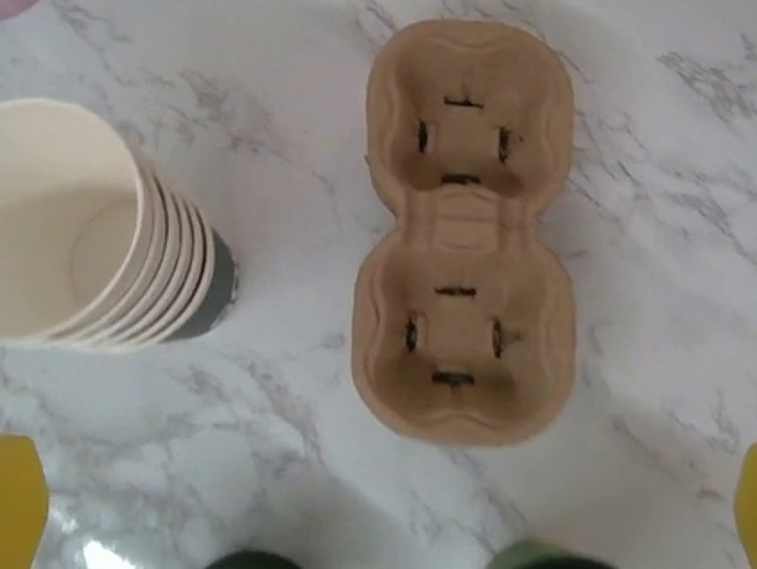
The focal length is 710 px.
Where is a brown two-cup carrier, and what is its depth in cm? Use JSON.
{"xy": [463, 232], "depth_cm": 35.1}
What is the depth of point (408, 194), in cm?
35.9
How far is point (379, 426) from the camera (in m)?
0.406
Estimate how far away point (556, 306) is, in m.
0.343
